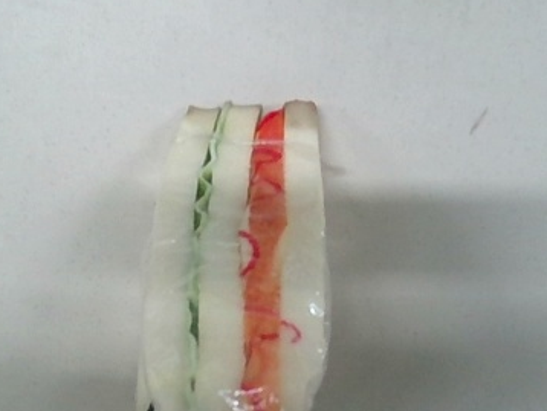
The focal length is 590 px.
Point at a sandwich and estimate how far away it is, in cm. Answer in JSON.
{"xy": [225, 343], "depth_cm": 14.6}
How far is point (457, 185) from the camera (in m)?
0.212
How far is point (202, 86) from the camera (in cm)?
20.5
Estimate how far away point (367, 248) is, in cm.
21.7
